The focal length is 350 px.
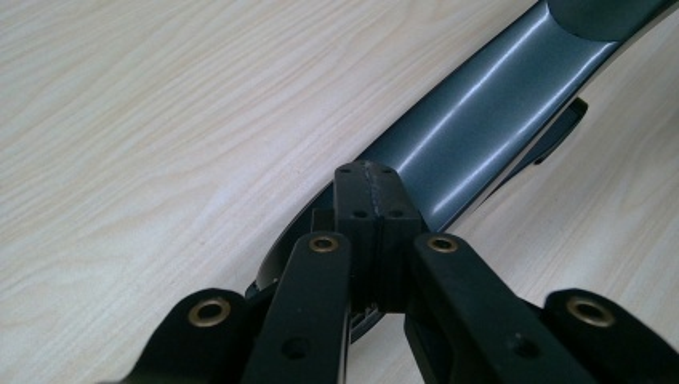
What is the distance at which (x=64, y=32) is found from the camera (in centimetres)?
24.2

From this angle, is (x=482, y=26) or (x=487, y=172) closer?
(x=487, y=172)

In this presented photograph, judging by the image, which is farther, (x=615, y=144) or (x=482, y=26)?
(x=482, y=26)

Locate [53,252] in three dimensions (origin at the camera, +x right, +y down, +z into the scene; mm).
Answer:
(-147, 31, 177)

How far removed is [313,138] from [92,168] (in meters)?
0.129

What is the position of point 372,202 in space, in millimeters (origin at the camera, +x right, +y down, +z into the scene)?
(9, 3, 95)

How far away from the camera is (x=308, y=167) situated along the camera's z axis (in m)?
0.206

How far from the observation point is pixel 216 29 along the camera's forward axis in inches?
9.83

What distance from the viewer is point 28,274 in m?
0.172

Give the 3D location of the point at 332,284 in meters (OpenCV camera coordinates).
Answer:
(-0.001, 0.017, 0.065)

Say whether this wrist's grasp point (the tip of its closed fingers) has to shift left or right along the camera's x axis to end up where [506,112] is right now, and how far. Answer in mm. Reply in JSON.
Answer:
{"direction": "right", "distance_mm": 58}

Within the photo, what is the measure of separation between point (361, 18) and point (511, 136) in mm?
172

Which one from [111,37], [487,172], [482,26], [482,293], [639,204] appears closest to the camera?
[482,293]

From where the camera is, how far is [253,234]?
0.187m

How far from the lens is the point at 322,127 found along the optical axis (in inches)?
8.59

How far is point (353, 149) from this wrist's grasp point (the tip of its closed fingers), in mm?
105

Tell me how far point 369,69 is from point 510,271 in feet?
0.510

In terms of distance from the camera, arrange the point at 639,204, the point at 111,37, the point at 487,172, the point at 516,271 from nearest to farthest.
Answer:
the point at 487,172, the point at 516,271, the point at 639,204, the point at 111,37

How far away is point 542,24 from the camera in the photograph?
14.2cm

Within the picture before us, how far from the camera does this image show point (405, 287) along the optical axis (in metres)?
0.087

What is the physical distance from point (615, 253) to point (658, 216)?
0.041m

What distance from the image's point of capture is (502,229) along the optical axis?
0.640 ft

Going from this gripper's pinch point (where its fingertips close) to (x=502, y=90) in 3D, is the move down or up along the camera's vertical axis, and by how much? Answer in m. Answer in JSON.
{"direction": "up", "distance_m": 0.044}

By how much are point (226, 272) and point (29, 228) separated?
0.108 meters

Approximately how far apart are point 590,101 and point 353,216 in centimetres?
23.7

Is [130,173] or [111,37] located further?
[111,37]

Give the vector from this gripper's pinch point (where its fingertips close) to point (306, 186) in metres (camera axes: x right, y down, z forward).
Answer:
(-0.029, -0.005, 0.089)
